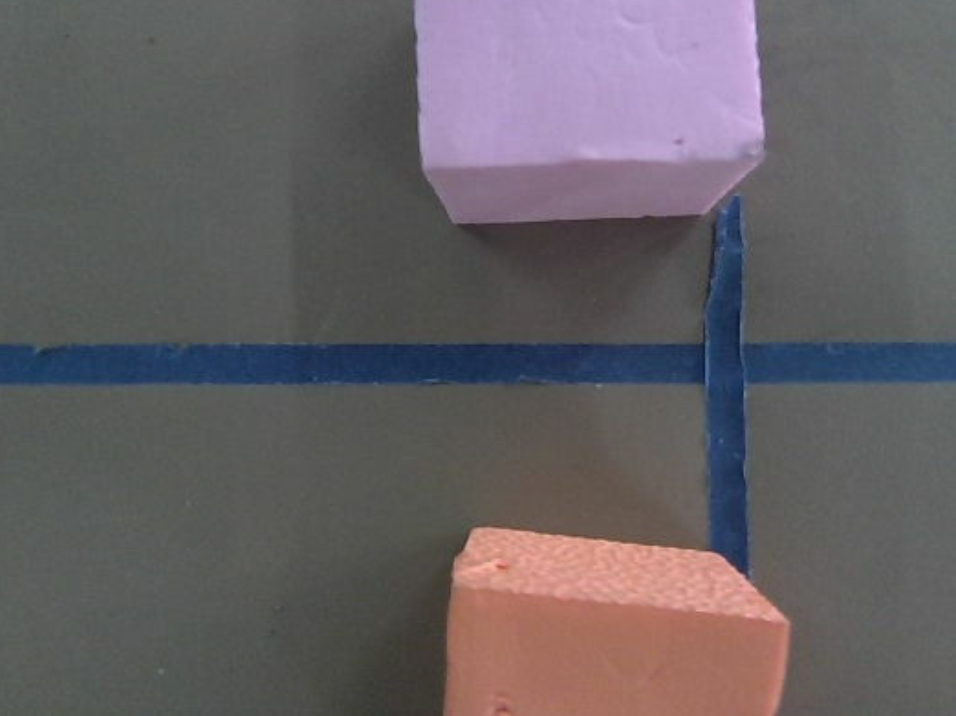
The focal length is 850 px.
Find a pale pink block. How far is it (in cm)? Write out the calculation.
Location: (592, 83)
Edges: (418, 39), (753, 26)
Size in the image = √((753 − 418)² + (39 − 26)²) = 335 px
Actual size ≈ 6.1 cm
Distance from the camera = focal length × actual size / size in the image = 850 × 6.1 / 335 = 15.5 cm
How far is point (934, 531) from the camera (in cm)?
20.5
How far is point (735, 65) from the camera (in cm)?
15.5
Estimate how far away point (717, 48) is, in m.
0.155
